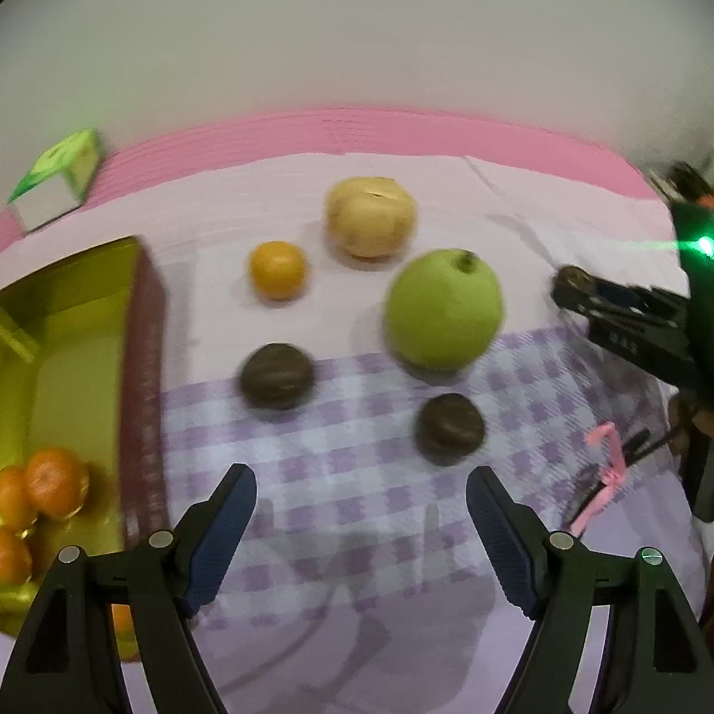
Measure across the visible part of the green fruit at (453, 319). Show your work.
Actual size ≈ 6.0 cm
Endpoints: (398, 276), (488, 346)
Size in the image = √((488 − 398)² + (346 − 276)²) = 114 px
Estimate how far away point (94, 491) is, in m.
0.15
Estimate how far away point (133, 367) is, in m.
0.14
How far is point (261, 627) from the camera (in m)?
0.13
